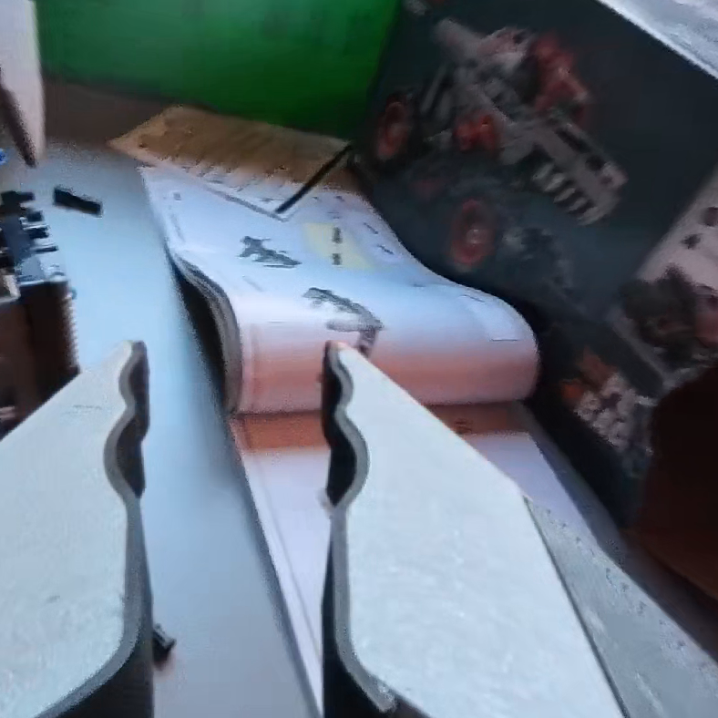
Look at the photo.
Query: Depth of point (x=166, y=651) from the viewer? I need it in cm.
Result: 20.3 cm.
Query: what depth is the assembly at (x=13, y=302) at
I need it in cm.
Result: 21.5 cm.
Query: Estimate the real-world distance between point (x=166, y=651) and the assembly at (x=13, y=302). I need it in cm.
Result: 11.6 cm.
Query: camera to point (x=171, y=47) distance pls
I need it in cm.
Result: 42.5 cm.
